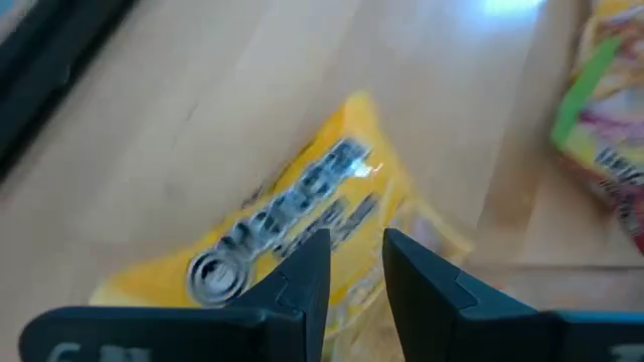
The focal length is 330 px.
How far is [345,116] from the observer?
0.568 feet

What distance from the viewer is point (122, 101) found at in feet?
0.503

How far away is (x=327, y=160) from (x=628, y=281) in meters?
0.308

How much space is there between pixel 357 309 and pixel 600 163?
20.3 cm

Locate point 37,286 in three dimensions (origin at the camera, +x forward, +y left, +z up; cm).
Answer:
(13.6, 12.1, -4.3)

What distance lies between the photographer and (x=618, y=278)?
0.277 meters

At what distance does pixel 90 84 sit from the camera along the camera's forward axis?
14.9 centimetres

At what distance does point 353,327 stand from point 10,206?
15.5cm

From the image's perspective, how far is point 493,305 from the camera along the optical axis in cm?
5.9

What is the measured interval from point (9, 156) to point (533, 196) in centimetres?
31.7

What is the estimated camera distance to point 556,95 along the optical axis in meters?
0.269

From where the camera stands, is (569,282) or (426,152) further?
(569,282)

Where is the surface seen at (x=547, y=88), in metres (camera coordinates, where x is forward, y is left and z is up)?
(0.266, -0.184, 0.079)

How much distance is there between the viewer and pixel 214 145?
16.9 centimetres

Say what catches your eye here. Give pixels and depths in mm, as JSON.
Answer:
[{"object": "yellow wrapper", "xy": [291, 215], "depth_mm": 137}, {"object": "green-edged packet", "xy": [604, 131], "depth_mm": 228}]

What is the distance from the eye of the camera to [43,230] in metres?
0.139

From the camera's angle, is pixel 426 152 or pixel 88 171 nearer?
pixel 88 171

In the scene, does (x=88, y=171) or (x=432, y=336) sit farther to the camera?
(x=88, y=171)
